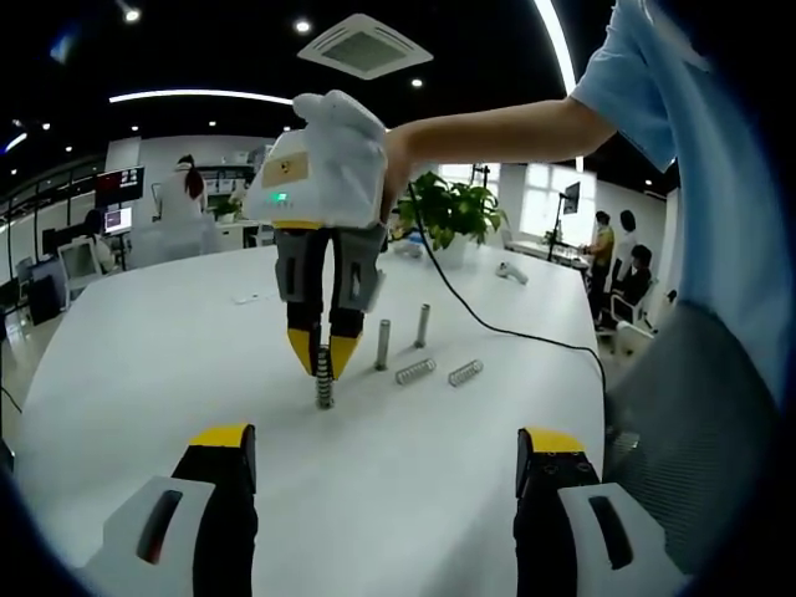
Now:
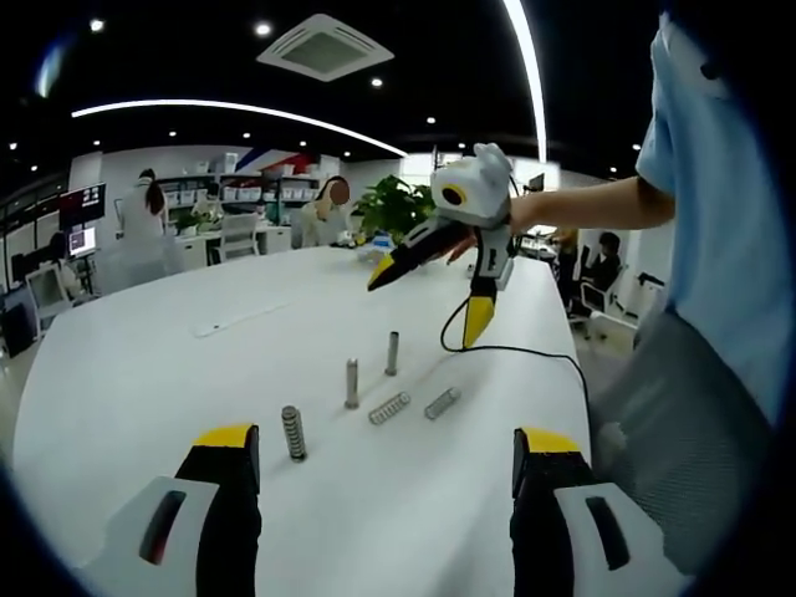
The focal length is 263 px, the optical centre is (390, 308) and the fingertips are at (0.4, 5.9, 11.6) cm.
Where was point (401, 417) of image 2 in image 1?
[426, 380]
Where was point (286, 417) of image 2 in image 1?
[320, 363]
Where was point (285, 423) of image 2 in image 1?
[318, 369]
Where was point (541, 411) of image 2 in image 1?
[557, 396]
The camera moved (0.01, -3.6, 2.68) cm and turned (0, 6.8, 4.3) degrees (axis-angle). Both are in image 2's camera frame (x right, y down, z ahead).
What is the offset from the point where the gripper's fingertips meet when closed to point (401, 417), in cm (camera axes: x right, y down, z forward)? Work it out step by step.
Same point in image 1: (426, 380)
Lens distortion: too large to triangulate
Depth by eye ~ 26.1 cm
Right of the camera ~ 1.1 cm
Down from the camera ~ 11.4 cm
From the fingertips = (right, down, depth) - fingertips = (1.1, 11.4, 26.1) - (0.4, 5.9, 11.6) = (0.7, 5.5, 14.5) cm
Is that point where the fingertips would close? no
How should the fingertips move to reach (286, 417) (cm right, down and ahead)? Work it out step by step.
Same point in image 1: (320, 363)
Lens distortion: too large to triangulate
Depth by eye ~ 17.3 cm
Right of the camera ~ -7.7 cm
Down from the camera ~ 8.1 cm
From the fingertips = (right, down, depth) - fingertips = (-7.7, 8.1, 17.3) - (0.4, 5.9, 11.6) = (-8.1, 2.2, 5.7) cm
Is that point where the fingertips would close? no
